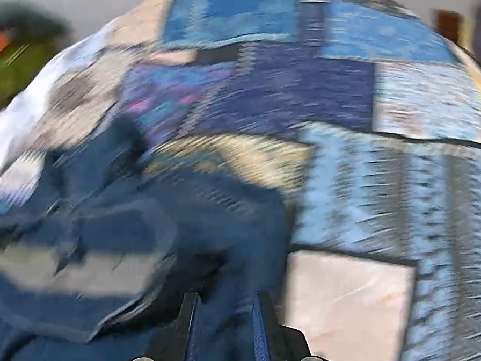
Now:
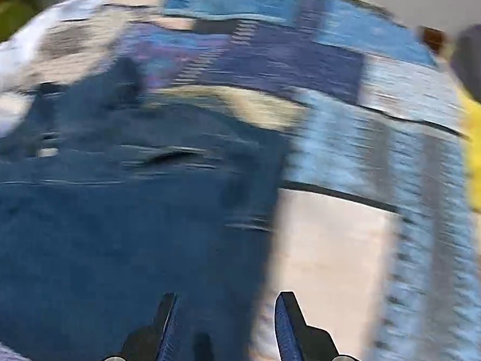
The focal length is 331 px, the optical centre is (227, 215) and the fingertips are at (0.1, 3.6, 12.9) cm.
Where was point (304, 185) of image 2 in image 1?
[312, 247]
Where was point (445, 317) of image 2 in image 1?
out of view
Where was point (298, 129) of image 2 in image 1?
[303, 179]
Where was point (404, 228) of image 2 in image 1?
[421, 285]
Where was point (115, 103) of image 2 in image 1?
[117, 172]
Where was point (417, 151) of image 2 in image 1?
[438, 178]
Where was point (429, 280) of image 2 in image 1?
[449, 344]
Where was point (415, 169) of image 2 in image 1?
[436, 203]
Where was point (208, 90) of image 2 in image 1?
[207, 143]
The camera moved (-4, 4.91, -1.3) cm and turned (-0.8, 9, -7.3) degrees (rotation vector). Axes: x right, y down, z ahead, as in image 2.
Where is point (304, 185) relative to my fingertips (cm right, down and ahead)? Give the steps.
Match in image 1: (312, 247)
Lens distortion: small
Without the rotation = (312, 247) rotated by (0.8, -9, 7.3) degrees = (254, 249)
Shift in y = 249 - 185 = 64 px
Pixels from centre = 249 - 215 = 34 px
Depth = (focal length * move down - pixels from centre * move ahead) / shift = (331 * 4.91 - 34 * (-1.3)) / 64 = (1625.21 - (-44.2)) / 64 = 1669.41 / 64 = 26.1 cm
Right of the camera = (x - centre x) * depth / focal length = (304 - 227) * 26.1 / 331 = 6.1 cm
Down from the camera = (y - centre y) * depth / focal length = (185 - 215) * 26.1 / 331 = -2.4 cm
From the fingertips = (right, down, depth) - fingertips = (6.1, -2.4, 26.1) - (0.1, 3.6, 12.9) = (6.0, -6.0, 13.2) cm
Would the fingertips close on that exact spot? no
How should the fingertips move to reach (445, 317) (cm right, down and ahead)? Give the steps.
Match in image 1: out of view, so can't triangulate
Estimated depth ≈ 17.9 cm
Right of the camera ≈ 14.6 cm
Down from the camera ≈ 6.9 cm
From the fingertips = (right, down, depth) - fingertips = (14.6, 6.9, 17.9) - (0.1, 3.6, 12.9) = (14.5, 3.3, 5.0) cm
Would the fingertips close on that exact spot? no
